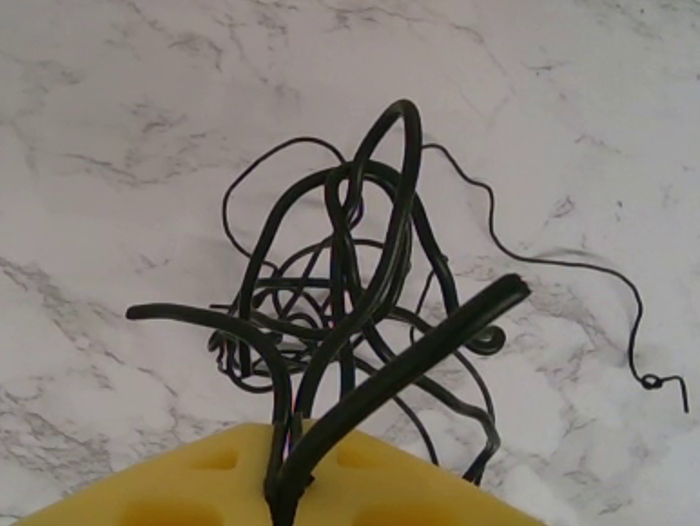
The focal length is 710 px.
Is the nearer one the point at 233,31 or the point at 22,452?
the point at 22,452

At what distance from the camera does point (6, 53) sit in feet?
0.961

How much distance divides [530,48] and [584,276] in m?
0.116

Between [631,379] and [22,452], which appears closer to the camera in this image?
[22,452]

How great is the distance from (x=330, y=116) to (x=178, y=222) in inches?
3.39

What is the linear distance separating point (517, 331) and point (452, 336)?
27.4 cm

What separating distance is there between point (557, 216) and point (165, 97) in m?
0.193

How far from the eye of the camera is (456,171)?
34.0 centimetres

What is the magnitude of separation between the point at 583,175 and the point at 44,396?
269 millimetres

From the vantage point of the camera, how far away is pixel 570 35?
0.366m

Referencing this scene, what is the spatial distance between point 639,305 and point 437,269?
11.0 cm

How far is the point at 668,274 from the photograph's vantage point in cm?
36.2

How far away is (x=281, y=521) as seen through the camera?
7.3 centimetres

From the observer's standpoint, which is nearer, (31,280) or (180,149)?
(31,280)

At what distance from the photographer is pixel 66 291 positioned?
0.944ft

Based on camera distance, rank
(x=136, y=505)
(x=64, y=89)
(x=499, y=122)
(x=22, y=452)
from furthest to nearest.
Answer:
(x=499, y=122) > (x=64, y=89) > (x=22, y=452) > (x=136, y=505)

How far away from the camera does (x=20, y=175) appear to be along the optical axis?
289 millimetres

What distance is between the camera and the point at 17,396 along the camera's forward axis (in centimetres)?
27.8

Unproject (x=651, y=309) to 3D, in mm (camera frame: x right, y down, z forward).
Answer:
(145, 22, 358)

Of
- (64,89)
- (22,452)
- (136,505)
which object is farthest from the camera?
(64,89)

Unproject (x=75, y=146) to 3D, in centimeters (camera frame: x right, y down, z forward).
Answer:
(-11.9, -5.1, 29.6)

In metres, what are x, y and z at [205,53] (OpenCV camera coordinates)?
(-0.066, -0.096, 0.316)

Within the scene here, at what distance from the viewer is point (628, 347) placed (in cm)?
35.2
